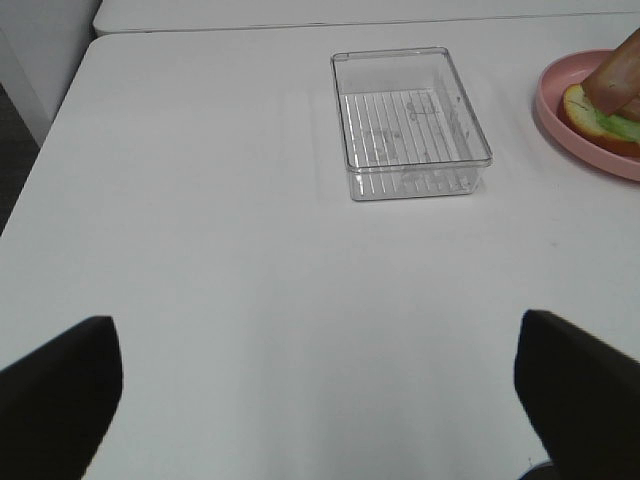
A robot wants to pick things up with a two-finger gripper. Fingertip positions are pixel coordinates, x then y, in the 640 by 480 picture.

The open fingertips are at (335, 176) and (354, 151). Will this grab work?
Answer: No

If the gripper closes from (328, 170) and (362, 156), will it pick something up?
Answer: Yes

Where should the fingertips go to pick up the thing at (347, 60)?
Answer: [[433, 123], [483, 119]]

